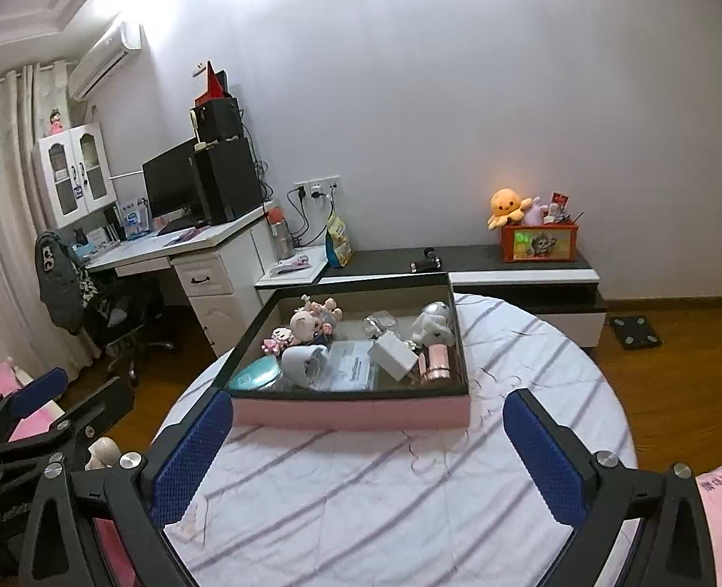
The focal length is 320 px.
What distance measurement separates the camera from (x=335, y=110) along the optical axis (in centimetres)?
133.0

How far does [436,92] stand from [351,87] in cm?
38.2

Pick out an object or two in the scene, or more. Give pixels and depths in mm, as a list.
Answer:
- copper cup (438, 361): 325 mm
- white box (392, 355): 353 mm

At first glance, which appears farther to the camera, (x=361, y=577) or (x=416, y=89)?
(x=416, y=89)

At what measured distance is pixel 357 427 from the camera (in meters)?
0.31

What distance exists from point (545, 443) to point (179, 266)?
1.50 metres

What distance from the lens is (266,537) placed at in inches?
8.49

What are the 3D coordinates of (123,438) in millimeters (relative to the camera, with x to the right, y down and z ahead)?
(-1227, 733, 1209)

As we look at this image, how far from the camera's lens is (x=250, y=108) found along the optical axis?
1.41 meters

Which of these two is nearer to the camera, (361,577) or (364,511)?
(361,577)

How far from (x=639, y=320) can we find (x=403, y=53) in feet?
5.82

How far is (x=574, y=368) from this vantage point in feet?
1.04

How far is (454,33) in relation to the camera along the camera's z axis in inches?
40.16

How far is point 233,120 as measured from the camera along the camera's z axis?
4.285 ft

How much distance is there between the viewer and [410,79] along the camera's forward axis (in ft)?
3.87

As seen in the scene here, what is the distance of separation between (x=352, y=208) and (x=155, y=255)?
0.99m

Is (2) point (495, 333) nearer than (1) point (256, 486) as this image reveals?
No

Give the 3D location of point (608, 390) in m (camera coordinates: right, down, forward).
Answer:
(0.279, 0.108, 0.275)
